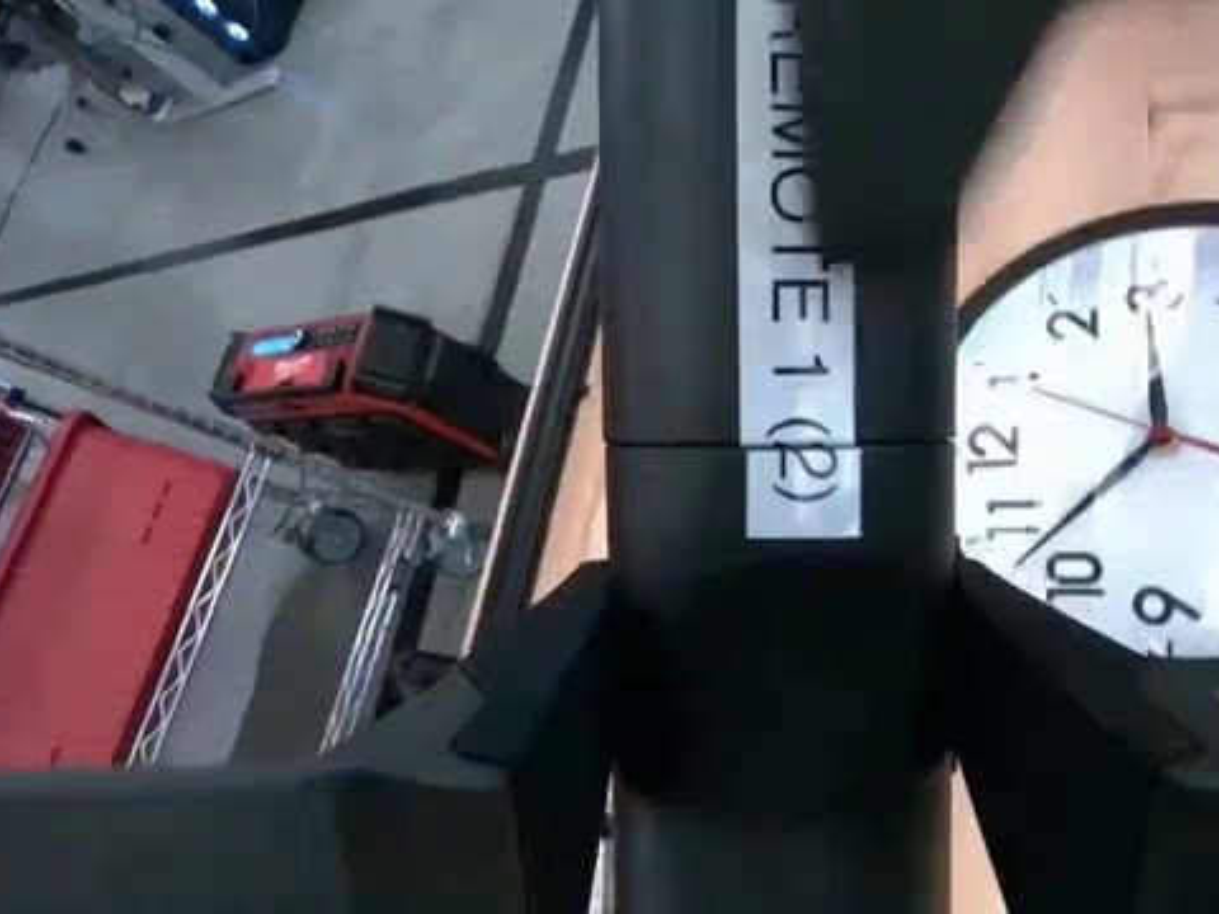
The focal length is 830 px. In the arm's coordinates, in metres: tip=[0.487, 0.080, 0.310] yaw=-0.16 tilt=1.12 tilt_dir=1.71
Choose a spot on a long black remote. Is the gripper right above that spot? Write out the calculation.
Long black remote: pixel (763, 382)
Where the gripper would land: (783, 609)
Gap right in the picture ≈ 0.015 m (measured parallel to the ground, though from here the point appears left of the landing spot)
Gap up in the picture ≈ 0.006 m
Picture right, in the arm's axes = (cos(yaw), sin(yaw)) = (cos(-0.16), sin(-0.16)) = (0.987, -0.159)
Picture up, in the arm's axes = (-sin(yaw), cos(yaw)) = (0.159, 0.987)
Move = gap right · picture right + gap up · picture up = 0.015 · (0.987, -0.159) + 0.006 · (0.159, 0.987) = (0.016, 0.004) m
Goal = tip + move = (0.487, 0.080) + (0.016, 0.004) = (0.503, 0.084) m
Distance to move = √(0.016² + 0.004²) = 0.016 m
Lined up (within 0.02 m)? 0.016 < 0.02, so yes
